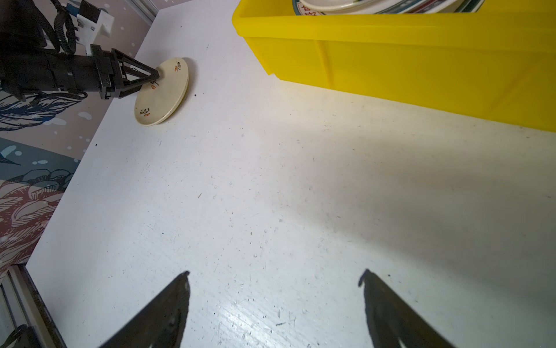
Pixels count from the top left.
Cam-frame TCP up/down to face the cream plate seen at 161,96 - Up.
measured fingertip distance to the yellow bin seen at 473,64 - 18.8 cm.
the cream plate seen at 161,96 horizontal side vs hand - Left.
axial distance tip to the cream plate seen at 161,96 - 37.3 cm.
